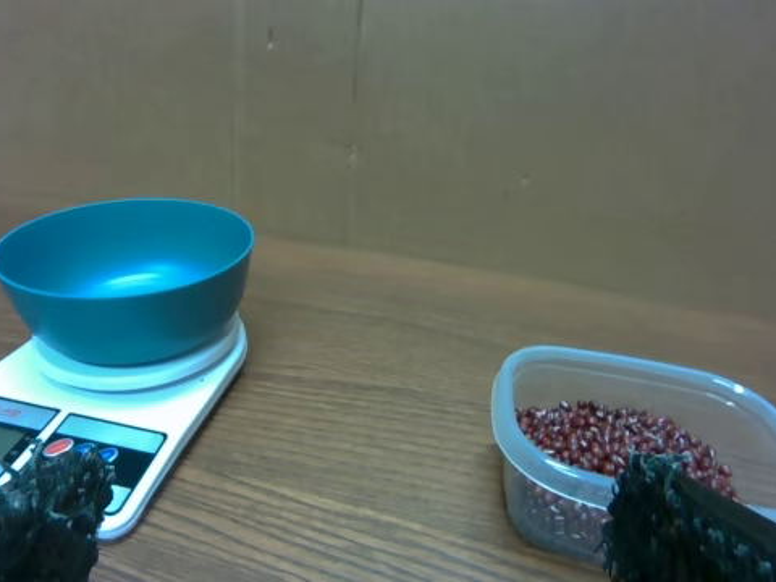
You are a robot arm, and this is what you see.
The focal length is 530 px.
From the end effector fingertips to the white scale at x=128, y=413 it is 27.8 cm.
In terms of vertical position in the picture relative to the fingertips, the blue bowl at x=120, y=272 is further up.
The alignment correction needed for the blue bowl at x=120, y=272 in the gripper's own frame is 20.3 cm left and 9.5 cm down.
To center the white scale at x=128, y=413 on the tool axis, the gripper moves 14.9 cm left and 13.5 cm down.
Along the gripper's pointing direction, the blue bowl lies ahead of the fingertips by 32.2 cm.
